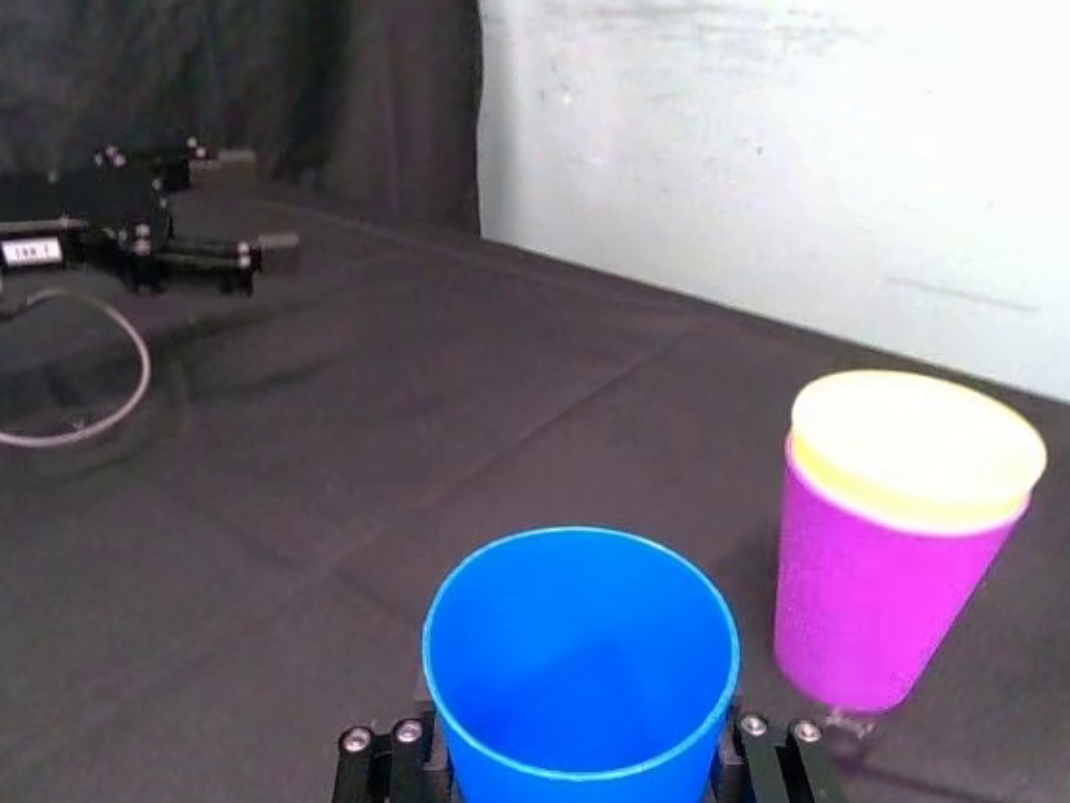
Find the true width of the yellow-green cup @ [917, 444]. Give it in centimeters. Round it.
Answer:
6 centimeters
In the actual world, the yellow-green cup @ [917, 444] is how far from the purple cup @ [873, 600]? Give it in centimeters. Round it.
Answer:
4 centimeters
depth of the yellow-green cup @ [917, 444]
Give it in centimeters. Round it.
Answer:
20 centimeters
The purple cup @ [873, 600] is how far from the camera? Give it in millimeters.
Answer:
205 millimeters
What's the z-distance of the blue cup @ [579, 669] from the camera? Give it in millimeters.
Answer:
182 millimeters
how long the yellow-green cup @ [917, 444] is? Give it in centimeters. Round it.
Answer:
10 centimeters
